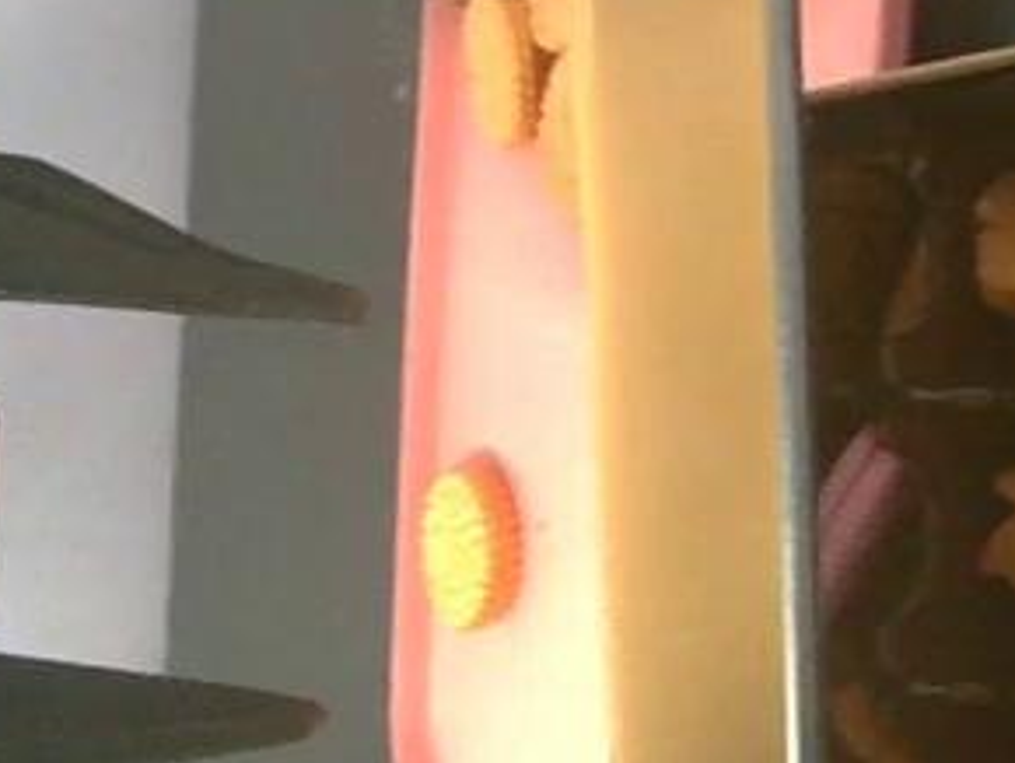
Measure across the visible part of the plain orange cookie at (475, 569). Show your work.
True size ≈ 4.6 cm
Edge pixels: (455, 467), (487, 625)
Size in pixels = sqrt((487 - 455)^2 + (625 - 467)^2) = 161 px
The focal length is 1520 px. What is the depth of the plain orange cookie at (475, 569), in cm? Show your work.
Distance from the camera = focal length * true size / size in pixels = 1520 * 4.6 / 161 = 43.4 cm
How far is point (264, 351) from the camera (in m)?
0.654
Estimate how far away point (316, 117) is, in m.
0.601
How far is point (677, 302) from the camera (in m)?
0.091
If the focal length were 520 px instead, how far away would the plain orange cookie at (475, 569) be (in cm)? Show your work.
Distance from the camera = focal length * true size / size in pixels = 520 * 4.6 / 161 = 14.9 cm
